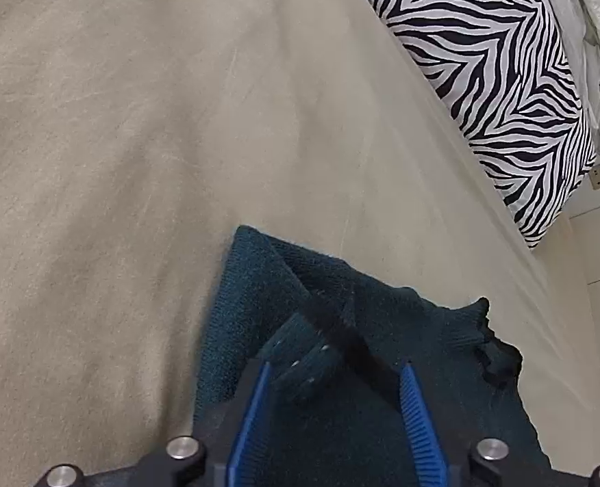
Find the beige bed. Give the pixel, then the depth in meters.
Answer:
(61, 127), 0.134 meters

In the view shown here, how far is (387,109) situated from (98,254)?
0.979ft

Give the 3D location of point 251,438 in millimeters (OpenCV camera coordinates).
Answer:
(-12, 43, 87)

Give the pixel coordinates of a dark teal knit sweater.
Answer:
(370, 470)

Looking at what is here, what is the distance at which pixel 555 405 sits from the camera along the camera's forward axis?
51.4 centimetres

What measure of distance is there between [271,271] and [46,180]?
9.5 cm

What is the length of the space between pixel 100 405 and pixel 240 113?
0.513 feet

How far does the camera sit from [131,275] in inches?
5.50

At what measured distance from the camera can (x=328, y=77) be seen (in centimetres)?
30.2

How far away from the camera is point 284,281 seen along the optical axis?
0.570 ft

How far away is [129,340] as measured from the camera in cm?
13.1

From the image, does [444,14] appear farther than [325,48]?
Yes

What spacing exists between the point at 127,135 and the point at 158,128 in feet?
0.06

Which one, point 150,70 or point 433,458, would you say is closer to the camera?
point 433,458

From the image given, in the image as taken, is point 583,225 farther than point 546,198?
Yes

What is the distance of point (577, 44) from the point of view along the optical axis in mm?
630

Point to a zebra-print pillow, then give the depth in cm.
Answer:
[480,59], 52.3 cm

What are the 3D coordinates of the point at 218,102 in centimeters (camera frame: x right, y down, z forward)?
(-4.2, -7.1, 20.2)

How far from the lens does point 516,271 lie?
0.54m

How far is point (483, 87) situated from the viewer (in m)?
0.54
